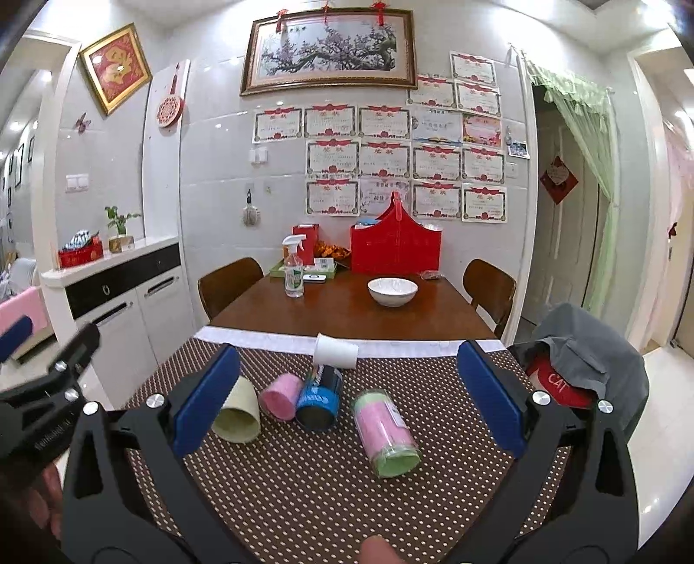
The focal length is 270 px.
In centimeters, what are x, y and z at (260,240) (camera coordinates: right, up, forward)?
(-50.5, 15.6, 145.1)

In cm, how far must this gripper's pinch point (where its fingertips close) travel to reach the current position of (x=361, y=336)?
57.8

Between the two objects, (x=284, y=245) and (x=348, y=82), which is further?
(x=348, y=82)

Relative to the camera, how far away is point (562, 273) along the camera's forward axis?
180.6 cm

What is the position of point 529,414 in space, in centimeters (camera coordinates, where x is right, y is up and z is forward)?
(5.6, -4.6, 6.0)

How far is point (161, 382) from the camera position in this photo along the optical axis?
17.07 inches

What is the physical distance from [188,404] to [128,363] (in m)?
1.467

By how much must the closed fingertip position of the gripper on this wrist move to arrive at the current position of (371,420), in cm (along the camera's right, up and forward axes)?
(3.0, -18.0, 20.8)

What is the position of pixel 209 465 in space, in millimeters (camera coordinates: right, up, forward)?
(-210, -296, 277)

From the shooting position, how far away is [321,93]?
121.3 cm

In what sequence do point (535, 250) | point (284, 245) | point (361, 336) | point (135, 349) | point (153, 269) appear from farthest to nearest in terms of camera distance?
point (535, 250) > point (153, 269) > point (135, 349) > point (284, 245) > point (361, 336)

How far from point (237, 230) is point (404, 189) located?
960 mm

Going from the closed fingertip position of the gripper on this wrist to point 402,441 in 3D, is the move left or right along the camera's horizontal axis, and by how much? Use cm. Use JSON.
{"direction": "right", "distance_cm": 6.8}

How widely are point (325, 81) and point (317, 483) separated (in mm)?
1580

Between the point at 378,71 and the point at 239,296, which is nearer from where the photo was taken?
the point at 239,296

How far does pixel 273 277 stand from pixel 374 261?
466 mm

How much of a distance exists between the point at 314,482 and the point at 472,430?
26.8 cm

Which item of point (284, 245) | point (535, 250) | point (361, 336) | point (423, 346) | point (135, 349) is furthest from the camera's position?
point (535, 250)

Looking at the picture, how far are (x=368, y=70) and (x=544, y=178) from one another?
1.850m

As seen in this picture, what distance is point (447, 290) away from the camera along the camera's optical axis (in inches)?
40.19

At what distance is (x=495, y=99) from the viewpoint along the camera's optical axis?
114.0 centimetres

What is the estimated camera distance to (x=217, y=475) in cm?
26.4

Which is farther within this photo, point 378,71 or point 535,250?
point 535,250

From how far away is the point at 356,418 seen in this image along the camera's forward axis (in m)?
0.365

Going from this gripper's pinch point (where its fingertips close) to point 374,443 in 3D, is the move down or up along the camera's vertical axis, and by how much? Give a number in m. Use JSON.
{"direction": "down", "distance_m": 0.196}

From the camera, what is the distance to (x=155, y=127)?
125.0 cm

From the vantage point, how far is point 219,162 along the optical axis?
4.408 ft
